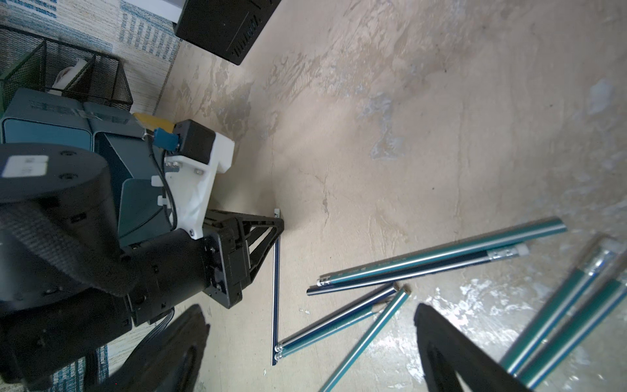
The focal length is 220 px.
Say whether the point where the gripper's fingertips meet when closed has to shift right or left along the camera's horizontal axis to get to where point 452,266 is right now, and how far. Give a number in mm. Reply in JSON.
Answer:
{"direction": "right", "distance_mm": 101}

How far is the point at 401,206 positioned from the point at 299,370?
22.0 cm

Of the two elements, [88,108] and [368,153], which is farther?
[88,108]

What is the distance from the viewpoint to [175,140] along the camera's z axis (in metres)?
0.18

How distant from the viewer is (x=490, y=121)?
145 mm

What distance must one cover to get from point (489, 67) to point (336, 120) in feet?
0.40

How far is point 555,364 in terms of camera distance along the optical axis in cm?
12.6

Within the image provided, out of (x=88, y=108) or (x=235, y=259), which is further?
(x=88, y=108)

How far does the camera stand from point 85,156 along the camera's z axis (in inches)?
4.81

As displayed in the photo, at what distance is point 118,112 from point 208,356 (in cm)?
47.1

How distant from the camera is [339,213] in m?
0.22

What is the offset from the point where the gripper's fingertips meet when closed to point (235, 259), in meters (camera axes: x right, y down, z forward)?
(-0.062, 0.000, 0.088)

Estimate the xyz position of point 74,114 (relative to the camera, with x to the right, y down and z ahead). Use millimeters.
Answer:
(-361, -114, 337)

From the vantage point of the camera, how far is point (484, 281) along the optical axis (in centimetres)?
14.8

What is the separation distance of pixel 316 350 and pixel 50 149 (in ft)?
0.88

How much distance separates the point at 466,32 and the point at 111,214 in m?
0.26

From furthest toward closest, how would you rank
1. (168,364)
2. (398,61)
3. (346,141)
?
(346,141)
(398,61)
(168,364)

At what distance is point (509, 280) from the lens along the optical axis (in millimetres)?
140

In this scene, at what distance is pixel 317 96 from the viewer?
241 mm

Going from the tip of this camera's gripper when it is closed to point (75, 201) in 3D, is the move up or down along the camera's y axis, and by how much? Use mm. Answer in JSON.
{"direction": "up", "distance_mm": 47}

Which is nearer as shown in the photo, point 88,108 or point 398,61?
point 398,61

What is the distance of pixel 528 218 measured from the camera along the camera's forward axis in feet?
0.44

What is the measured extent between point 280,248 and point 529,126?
25.0cm

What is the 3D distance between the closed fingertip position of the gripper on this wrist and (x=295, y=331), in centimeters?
20.1

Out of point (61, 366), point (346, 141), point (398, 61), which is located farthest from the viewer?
point (346, 141)

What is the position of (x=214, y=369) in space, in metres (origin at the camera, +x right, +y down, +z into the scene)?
(-0.174, 0.301, 0.404)

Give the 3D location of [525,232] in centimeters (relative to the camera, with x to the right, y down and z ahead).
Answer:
(13.1, 2.1, 13.3)
